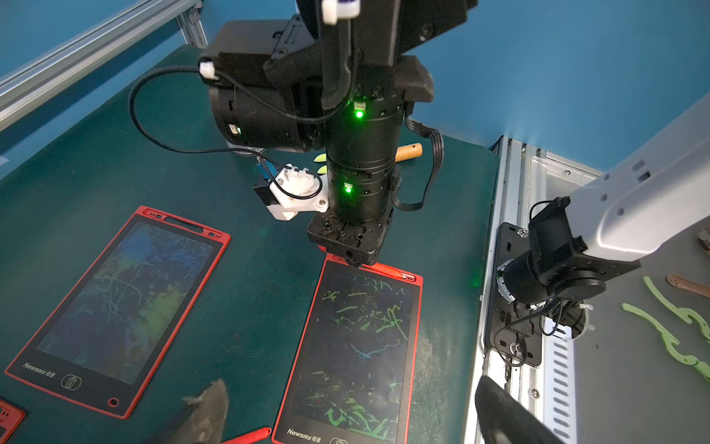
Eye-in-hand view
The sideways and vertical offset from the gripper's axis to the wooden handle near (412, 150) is 0.111 m to the right and 0.024 m up.
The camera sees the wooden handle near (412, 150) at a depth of 0.440 m.
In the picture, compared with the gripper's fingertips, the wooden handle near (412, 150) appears higher.
